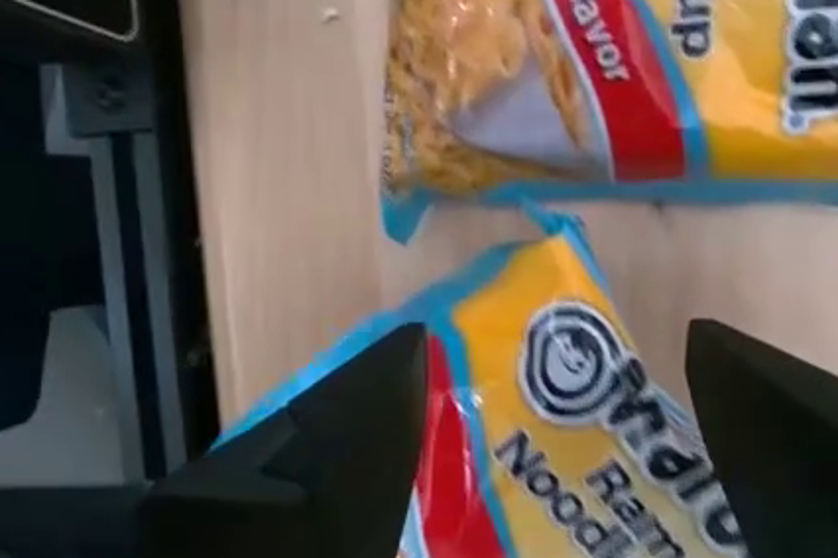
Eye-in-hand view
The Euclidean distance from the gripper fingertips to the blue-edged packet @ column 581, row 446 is 2 centimeters.
